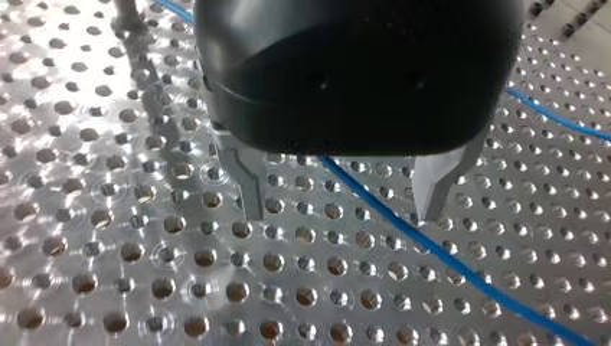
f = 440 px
Which one is less deep in the scene, the spot at pixel (590,303) or the spot at pixel (519,116)?
Options: the spot at pixel (590,303) | the spot at pixel (519,116)
the spot at pixel (590,303)
Tell me the distance from the camera to the spot at pixel (143,232).
Options: 10.6cm | 18.1cm | 52.7cm | 30.9cm
18.1cm
what is distance of the spot at pixel (113,48) to the camera
Options: 41.0cm | 13.2cm | 23.2cm | 72.3cm
23.2cm
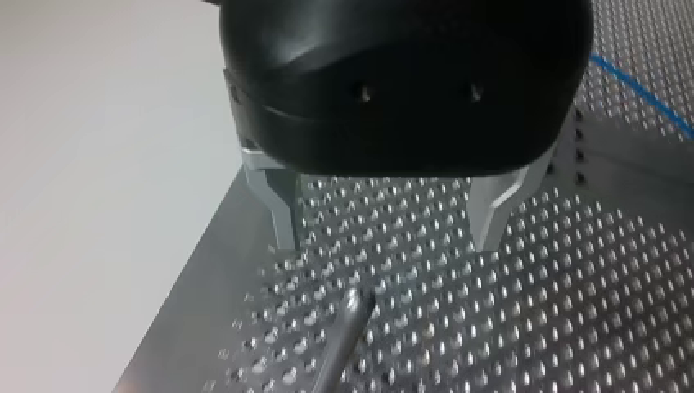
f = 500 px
Which one is less deep in the scene, the perforated table at (573,311) or the thin metal post at (342,339)?
Options: the thin metal post | the perforated table
the thin metal post
Tell me the distance from the camera to the spot at pixel (120,246).
Options: 34.3cm | 22.0cm
34.3cm
what is distance of the spot at pixel (357,361) to the camera
Options: 16.0cm | 32.4cm
32.4cm
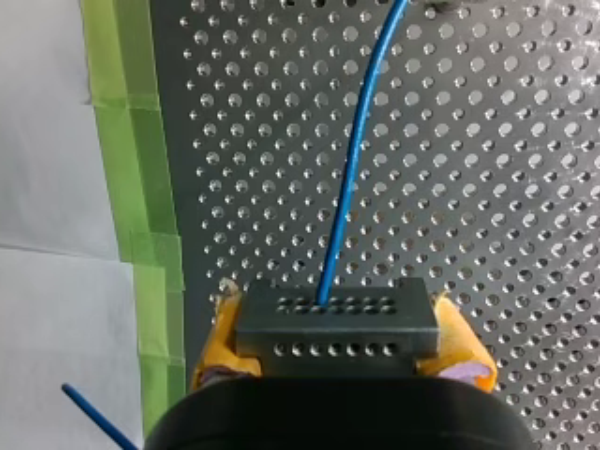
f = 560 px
Which one is less deep in the scene, the spot at pixel (19,229) or the spot at pixel (460,248)?
Options: the spot at pixel (460,248) | the spot at pixel (19,229)
the spot at pixel (460,248)
Tell me the distance from the camera to the spot at pixel (96,59).
Options: 40.5cm | 20.6cm
40.5cm
what is distance of the spot at pixel (210,312) to the camera
Options: 7.2cm | 44.9cm | 24.4cm | 13.2cm
44.9cm
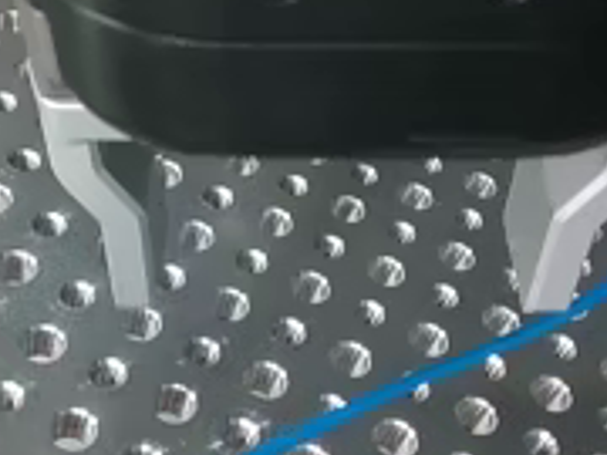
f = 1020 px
Tell me the distance from the camera to the spot at pixel (170,274).
Options: 42.7cm | 11.4cm | 5.9cm | 22.1cm
22.1cm
what is distance of the spot at pixel (65,227) to the camera
Options: 166.8cm | 85.0cm | 22.1cm | 43.3cm
22.1cm
